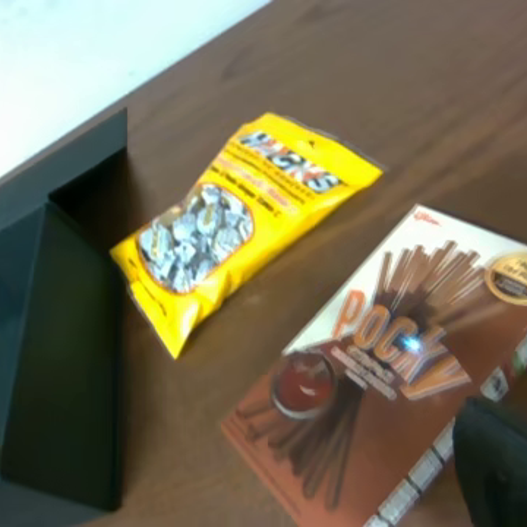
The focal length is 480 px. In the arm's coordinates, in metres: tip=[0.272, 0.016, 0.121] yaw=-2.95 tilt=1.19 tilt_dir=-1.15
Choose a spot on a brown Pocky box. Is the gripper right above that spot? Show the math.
Brown Pocky box: at (434, 327)
Going straight down, the gripper lands: below the image
Gap right in the image ≈ 0.040 m
Gap up in the image ≈ 0.072 m
Image right, in the arm's axes = (cos(yaw), sin(yaw)) = (cos(-2.95), sin(-2.95)) = (-0.982, -0.190)
Image up, in the arm's axes = (-sin(yaw), cos(yaw)) = (0.190, -0.982)
Move = gap right * image right + gap up * image up = 0.040 * (-0.982, -0.190) + 0.072 * (0.190, -0.982) = (-0.026, -0.078) m
Target = tip + move = (0.272, 0.016) + (-0.026, -0.078) = (0.246, -0.062) m
Length of the move = sqrt((-0.026)^2 + (-0.078)^2) = 0.082 m
Lined up (within 0.02 m)? 0.082 >= 0.02, so no
